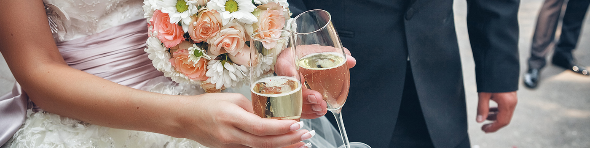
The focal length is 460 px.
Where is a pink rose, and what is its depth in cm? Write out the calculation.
Location: (228, 39)
Edges: (209, 51), (243, 30)
Apparent size = √((243 - 209)² + (51 - 30)²) = 40 px
Physical size ≈ 5.0 cm
Depth = focal length · physical size / apparent size = 460 · 5.0 / 40 = 57.5 cm
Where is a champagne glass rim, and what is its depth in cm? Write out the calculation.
Location: (315, 31)
Edges: (289, 28), (331, 17)
Apparent size = √((331 - 289)² + (28 - 17)²) = 43 px
Physical size ≈ 5.2 cm
Depth = focal length · physical size / apparent size = 460 · 5.2 / 43 = 55.6 cm
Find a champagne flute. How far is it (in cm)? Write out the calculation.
Location: (274, 75)
Edges: (268, 29), (280, 118)
Apparent size = √((280 - 268)² + (118 - 29)²) = 90 px
Physical size ≈ 10.2 cm
Depth = focal length · physical size / apparent size = 460 · 10.2 / 90 = 52.1 cm
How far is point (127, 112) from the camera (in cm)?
60.0
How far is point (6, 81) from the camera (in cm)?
79.8
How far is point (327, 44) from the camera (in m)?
0.57
